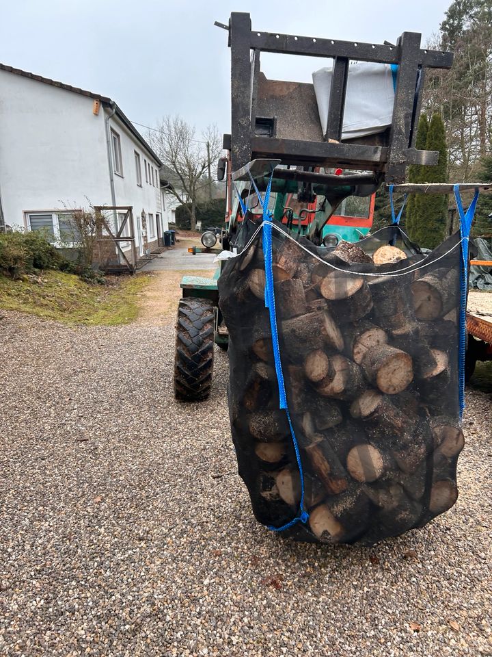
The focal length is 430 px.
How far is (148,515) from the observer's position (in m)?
2.61

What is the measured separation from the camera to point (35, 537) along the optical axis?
7.96 ft

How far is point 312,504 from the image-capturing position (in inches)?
80.0

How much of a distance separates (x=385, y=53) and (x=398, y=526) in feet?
7.43

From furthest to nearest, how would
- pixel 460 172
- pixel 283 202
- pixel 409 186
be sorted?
pixel 460 172, pixel 283 202, pixel 409 186

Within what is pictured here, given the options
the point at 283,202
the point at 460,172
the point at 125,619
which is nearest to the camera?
the point at 125,619

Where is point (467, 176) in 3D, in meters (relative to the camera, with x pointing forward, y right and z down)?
(17.23, 8.94, -6.12)

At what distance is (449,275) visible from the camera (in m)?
2.01

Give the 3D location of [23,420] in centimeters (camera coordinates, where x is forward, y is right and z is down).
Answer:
(397, -207, 86)

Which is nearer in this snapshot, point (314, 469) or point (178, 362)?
point (314, 469)

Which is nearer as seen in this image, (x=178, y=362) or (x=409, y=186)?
(x=409, y=186)

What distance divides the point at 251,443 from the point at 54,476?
172 centimetres

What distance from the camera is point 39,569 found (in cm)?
219

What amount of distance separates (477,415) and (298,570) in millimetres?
2823

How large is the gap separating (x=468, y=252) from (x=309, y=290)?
0.84 meters

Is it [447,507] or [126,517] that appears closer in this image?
[447,507]

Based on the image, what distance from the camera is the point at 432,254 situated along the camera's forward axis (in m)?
2.02

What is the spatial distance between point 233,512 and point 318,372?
1.24 m

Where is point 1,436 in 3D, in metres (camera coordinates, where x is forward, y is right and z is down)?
(3.65, -2.09, 0.92)

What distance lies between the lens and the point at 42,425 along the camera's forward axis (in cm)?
387

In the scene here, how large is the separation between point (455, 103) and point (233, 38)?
2073cm

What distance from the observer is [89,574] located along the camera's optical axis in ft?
7.07

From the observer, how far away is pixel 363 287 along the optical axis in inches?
75.3
